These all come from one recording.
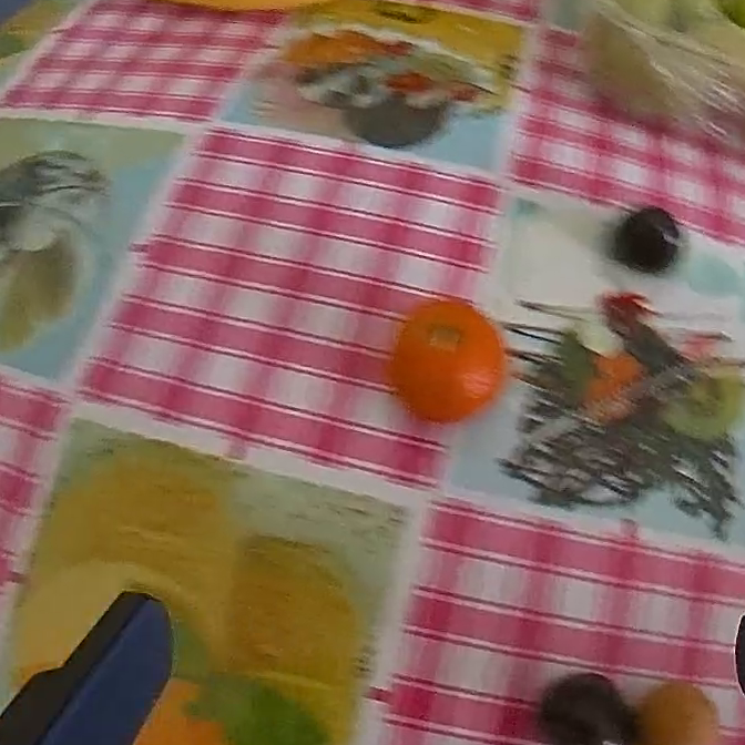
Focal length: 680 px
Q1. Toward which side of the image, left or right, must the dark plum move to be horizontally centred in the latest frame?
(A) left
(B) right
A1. A

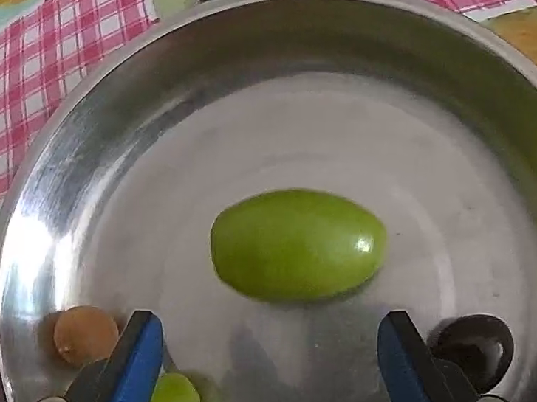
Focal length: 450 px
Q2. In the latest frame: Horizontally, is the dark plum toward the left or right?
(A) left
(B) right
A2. B

